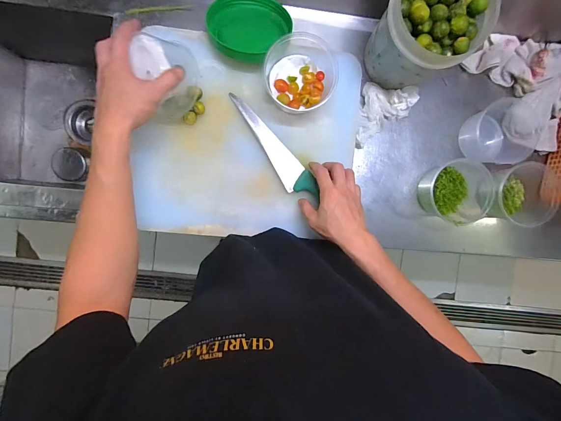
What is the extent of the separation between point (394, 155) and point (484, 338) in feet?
4.599

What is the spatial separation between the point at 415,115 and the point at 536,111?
0.201 metres

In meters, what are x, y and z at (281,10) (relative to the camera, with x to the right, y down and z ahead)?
(0.001, -0.332, 0.488)

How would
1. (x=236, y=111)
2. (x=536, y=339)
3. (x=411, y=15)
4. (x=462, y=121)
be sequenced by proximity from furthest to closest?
(x=536, y=339), (x=462, y=121), (x=236, y=111), (x=411, y=15)

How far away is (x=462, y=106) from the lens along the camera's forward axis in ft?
1.860

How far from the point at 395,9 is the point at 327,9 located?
0.957 ft

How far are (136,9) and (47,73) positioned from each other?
1.264 feet

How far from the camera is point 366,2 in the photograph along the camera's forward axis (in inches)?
23.64

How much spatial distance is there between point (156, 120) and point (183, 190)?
12.1 centimetres

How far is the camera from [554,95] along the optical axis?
1.748 ft

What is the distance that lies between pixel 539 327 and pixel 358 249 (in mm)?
1537

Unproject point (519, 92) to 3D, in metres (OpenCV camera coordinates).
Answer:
(0.449, -0.220, 0.550)

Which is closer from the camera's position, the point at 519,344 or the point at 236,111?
the point at 236,111

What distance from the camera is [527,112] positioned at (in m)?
0.527

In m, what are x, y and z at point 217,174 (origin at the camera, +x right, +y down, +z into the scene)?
(-0.109, -0.063, 0.512)

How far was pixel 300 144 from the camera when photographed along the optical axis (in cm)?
51.4

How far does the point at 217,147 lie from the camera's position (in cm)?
50.7

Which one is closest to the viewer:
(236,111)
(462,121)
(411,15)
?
(411,15)

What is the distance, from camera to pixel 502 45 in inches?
21.33

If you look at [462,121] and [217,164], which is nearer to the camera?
[217,164]

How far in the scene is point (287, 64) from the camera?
0.498m

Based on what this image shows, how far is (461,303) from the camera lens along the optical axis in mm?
1407

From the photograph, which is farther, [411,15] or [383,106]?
[383,106]
